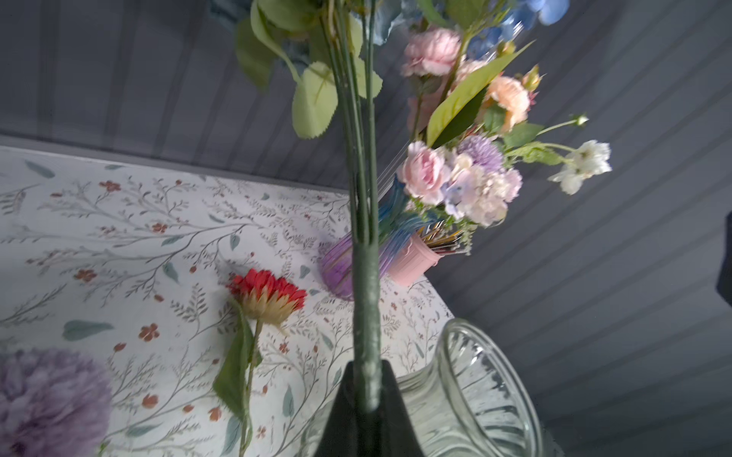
Does the vase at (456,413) lie farther from the camera than the lilac flower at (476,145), or closer to it? Answer: Closer
Which side of the image should the lilac flower move toward to become horizontally centred? Answer: Left
Does the lilac flower span more than 52 mm in width? Yes or no? Answer: No
In this photo, which way must the vase travel vertically to reach the lilac flower: up or down? Answer: Up
